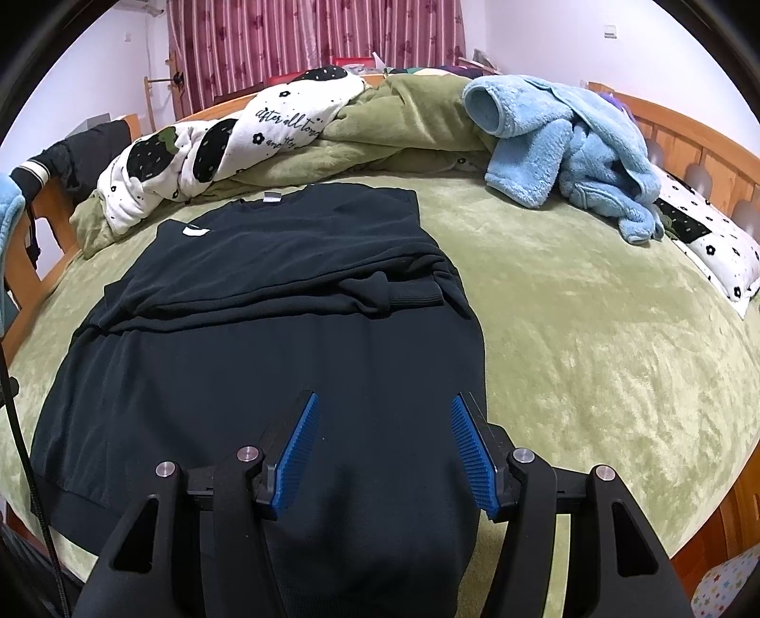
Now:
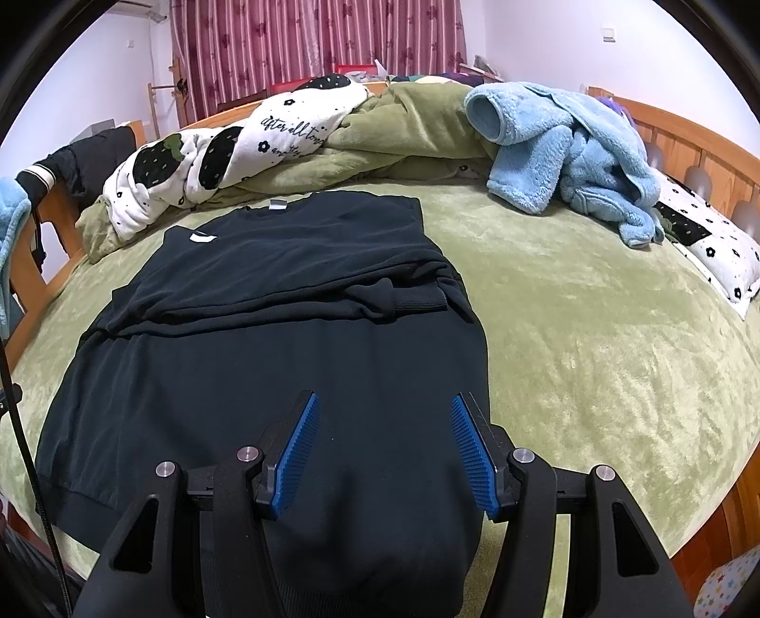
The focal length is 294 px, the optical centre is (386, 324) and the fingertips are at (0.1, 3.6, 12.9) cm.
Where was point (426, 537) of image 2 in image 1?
[420, 539]
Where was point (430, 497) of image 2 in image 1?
[424, 499]
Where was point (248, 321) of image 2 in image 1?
[240, 316]
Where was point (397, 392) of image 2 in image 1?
[391, 391]
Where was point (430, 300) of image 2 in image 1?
[426, 295]
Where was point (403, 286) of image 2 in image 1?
[398, 280]
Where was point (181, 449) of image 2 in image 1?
[174, 448]
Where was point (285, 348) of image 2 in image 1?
[279, 344]
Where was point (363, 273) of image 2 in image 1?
[357, 266]
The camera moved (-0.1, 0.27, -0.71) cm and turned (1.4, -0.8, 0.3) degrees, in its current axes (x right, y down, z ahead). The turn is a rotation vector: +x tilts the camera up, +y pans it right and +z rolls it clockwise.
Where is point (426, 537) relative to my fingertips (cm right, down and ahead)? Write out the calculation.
Match in image 1: (420, 539)
Lens distortion: too large to triangulate
Depth by eye ≈ 13.4 cm
Right of the camera ≈ 2.3 cm
Down from the camera ≈ 12.2 cm
Offset = (right, down, depth) - fingertips = (2.3, 12.2, 13.4) - (0.1, 3.6, 12.9) = (2.2, 8.6, 0.5) cm
If I closed now, would that point be between the fingertips? no
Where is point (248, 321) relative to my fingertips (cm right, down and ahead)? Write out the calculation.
Match in image 1: (240, 316)
Lens distortion: small
Without the rotation = (240, 316) rotated by (-1.4, 0.8, -0.3) degrees = (245, 324)
Disparity in x = 245 - 248 = -3 px, too small to triangulate
Depth by eye ≈ 28.1 cm
Right of the camera ≈ -14.3 cm
Down from the camera ≈ -0.3 cm
Offset = (right, down, depth) - fingertips = (-14.3, -0.3, 28.1) - (0.1, 3.6, 12.9) = (-14.4, -3.9, 15.2) cm
If I closed now, would that point be between the fingertips? no
